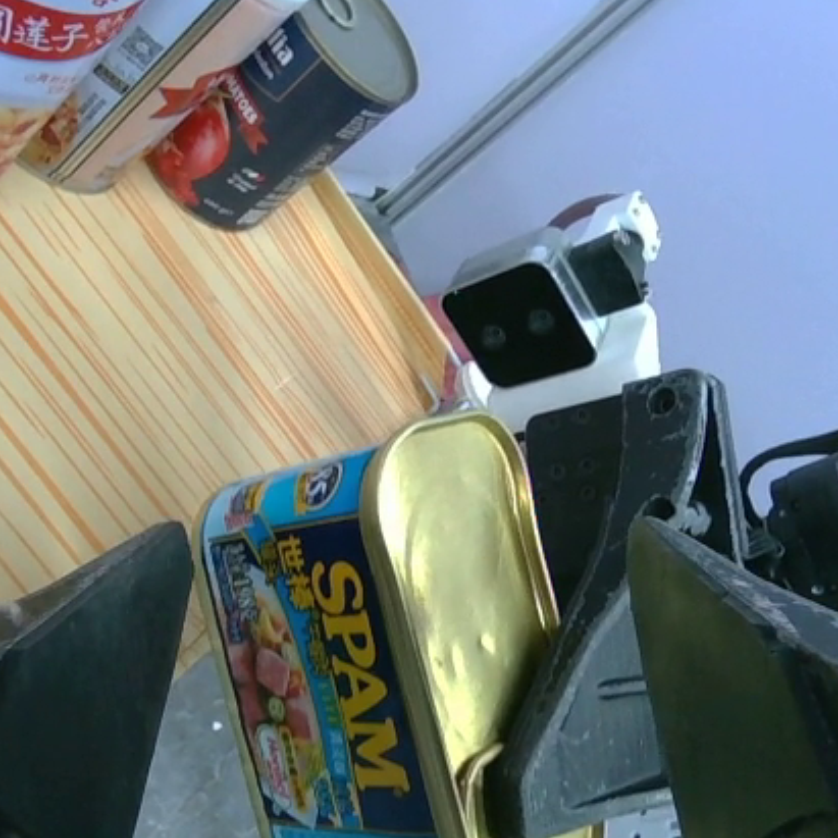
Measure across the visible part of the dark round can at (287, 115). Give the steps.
Real span: about 12.3 cm
Edges: (205, 219), (380, 1)
Apparent span = sqrt((380 - 205)^2 + (219 - 1)^2) = 280 px
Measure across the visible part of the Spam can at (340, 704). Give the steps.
Real span: about 6.0 cm
Edges: (234, 727), (537, 662)
Apparent span = sqrt((537 - 234)^2 + (727 - 662)^2) = 310 px
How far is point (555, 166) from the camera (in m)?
0.976
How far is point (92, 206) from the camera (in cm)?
32.0
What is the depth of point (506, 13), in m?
0.850
